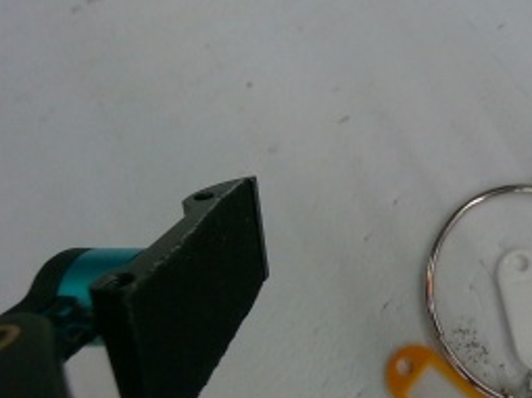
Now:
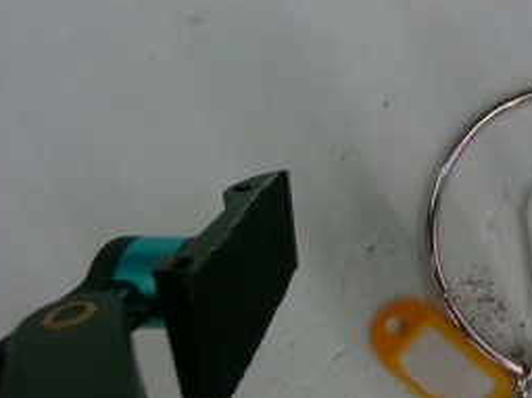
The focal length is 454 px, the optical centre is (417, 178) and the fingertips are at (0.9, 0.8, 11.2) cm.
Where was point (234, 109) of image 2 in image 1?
[293, 206]
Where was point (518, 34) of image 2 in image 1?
[482, 154]
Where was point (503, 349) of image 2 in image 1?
[488, 385]
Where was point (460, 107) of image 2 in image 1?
[445, 202]
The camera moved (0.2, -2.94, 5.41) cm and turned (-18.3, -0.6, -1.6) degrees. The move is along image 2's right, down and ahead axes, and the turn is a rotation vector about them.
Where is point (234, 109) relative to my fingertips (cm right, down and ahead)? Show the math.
In image 1: (293, 206)
Lens distortion: small
With the camera's turn undone = (293, 206) rotated by (18.3, 0.6, 1.6) degrees = (295, 55)
Disparity in x = 295 − 234 = 61 px
Pixels from centre = 295 − 417 = -122 px
Depth = (focal length × move right − pixels from centre × move ahead) ÷ disparity = (454 × 0.2 − (-122) × 5.41) ÷ 61 = (90.8 − (-660.02)) ÷ 61 = 750.82 ÷ 61 = 12.3 cm
Right of the camera = (x − centre x) × depth ÷ focal length = (234 − 417) × 12.3 ÷ 454 = -5.0 cm
Down from the camera = (y − centre y) × depth ÷ focal length = (109 − 178) × 12.3 ÷ 454 = -1.9 cm
From the fingertips = (right, down, depth) − fingertips = (-5.0, -1.9, 12.3) − (0.9, 0.8, 11.2) = (-5.9, -2.7, 1.1) cm
Between the fingers? no
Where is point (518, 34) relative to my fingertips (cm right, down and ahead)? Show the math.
In image 1: (482, 154)
Lens distortion: small
With the camera's turn undone = (482, 154) rotated by (18.3, 0.6, 1.6) degrees = (495, 3)
Disparity in y = 3 − 34 = -31 px
Pixels from centre = 3 − 178 = -175 px
Depth = (focal length × move down − pixels from centre × move ahead) ÷ disparity = (454 × (-2.94) − (-175) × 5.41) ÷ (-31) = (-1334.76 − (-946.75)) ÷ (-31) = -388.01 ÷ (-31) = 12.5 cm
Right of the camera = (x − centre x) × depth ÷ focal length = (518 − 417) × 12.5 ÷ 454 = 2.8 cm
Down from the camera = (y − centre y) × depth ÷ focal length = (34 − 178) × 12.5 ÷ 454 = -4.0 cm
From the fingertips = (right, down, depth) − fingertips = (2.8, -4.0, 12.5) − (0.9, 0.8, 11.2) = (1.9, -4.8, 1.3) cm
Between the fingers? no
